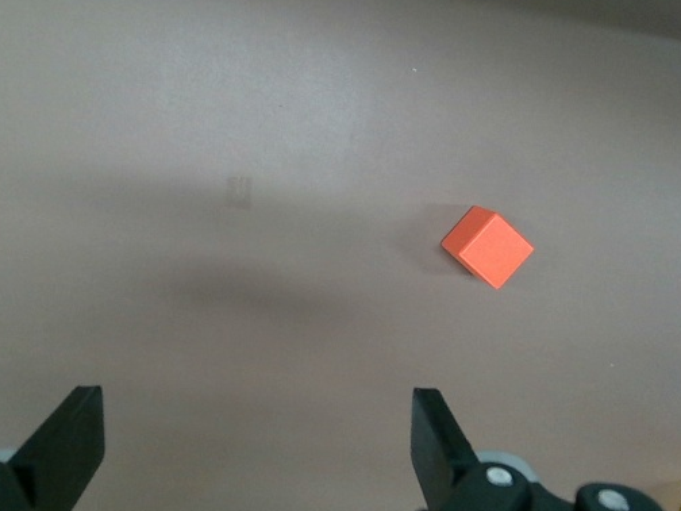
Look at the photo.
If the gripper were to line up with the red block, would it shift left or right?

right

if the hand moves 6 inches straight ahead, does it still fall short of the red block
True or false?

true

